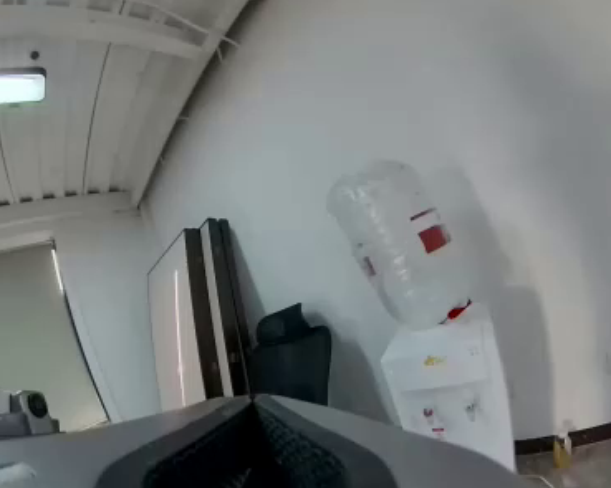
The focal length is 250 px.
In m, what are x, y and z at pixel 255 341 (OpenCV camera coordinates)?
(-0.276, 0.560, 1.343)

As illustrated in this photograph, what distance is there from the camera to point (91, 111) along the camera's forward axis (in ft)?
4.271

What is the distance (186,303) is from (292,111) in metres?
1.188

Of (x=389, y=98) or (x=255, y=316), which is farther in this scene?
(x=255, y=316)

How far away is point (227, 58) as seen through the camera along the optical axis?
1443 mm

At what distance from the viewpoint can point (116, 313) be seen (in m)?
1.789

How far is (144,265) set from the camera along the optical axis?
215.3 centimetres

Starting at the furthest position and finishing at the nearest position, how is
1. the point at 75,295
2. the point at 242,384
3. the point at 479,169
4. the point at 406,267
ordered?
the point at 75,295 > the point at 242,384 > the point at 479,169 > the point at 406,267

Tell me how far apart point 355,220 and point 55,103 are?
1.949 metres

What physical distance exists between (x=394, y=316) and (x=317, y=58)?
117.4cm

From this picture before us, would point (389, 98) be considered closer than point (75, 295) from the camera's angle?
Yes

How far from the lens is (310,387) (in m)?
0.987

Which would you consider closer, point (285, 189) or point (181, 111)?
point (285, 189)

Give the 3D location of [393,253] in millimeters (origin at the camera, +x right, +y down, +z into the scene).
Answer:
(219, 22, 626)

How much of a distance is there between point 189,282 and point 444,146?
1.353 meters

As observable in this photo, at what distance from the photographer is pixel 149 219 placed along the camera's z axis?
2240 mm

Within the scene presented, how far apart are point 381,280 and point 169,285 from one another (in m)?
1.386

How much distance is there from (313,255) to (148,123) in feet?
5.643

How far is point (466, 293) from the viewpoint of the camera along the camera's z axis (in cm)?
57.0

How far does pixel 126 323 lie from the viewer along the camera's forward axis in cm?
181.2

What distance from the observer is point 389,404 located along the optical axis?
1.012 meters

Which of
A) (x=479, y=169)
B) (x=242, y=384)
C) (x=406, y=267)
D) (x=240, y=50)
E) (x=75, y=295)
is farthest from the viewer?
(x=75, y=295)

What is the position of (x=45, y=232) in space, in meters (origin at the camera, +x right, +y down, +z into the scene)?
(-2.339, -0.198, 1.574)
